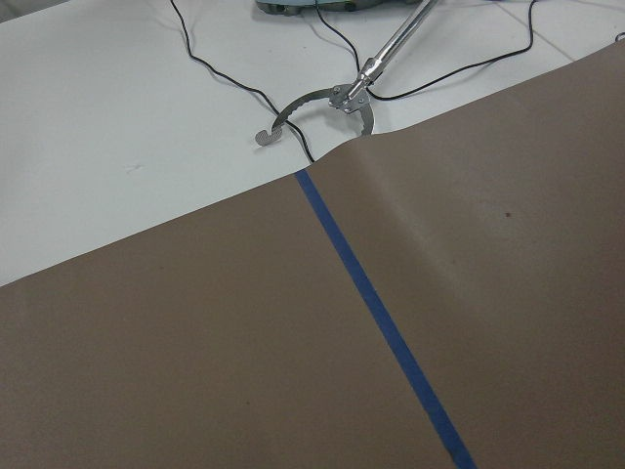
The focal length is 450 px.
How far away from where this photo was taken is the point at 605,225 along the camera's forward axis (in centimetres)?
32.0

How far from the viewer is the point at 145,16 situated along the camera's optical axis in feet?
2.483

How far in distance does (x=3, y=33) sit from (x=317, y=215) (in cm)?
76.6

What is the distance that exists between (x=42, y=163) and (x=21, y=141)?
6.6 centimetres

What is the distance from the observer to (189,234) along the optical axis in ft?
1.176

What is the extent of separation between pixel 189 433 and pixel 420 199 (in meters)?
0.229

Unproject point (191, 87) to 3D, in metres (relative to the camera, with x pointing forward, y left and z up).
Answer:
(0.636, 0.170, 0.210)

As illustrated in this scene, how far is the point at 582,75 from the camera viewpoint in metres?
0.408

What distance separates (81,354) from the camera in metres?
0.313

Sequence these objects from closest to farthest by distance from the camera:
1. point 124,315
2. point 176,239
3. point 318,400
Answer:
point 318,400
point 124,315
point 176,239

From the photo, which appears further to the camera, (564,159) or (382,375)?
(564,159)

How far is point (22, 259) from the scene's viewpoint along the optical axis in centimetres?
49.5

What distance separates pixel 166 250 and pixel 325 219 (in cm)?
12.6

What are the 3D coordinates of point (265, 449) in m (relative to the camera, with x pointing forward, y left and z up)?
(0.265, 0.028, -0.124)

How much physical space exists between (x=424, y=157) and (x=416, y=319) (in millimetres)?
144

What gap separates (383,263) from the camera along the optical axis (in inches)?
12.74

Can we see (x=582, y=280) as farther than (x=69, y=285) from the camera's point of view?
No

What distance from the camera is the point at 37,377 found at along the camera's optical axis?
0.307m

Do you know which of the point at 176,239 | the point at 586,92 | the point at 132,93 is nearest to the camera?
the point at 176,239

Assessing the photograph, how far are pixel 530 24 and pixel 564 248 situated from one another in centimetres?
46.0

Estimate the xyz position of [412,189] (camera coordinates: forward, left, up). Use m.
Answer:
(0.358, -0.078, 0.038)

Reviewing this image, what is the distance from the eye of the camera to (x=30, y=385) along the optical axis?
30.4 cm

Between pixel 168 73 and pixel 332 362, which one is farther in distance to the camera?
pixel 168 73
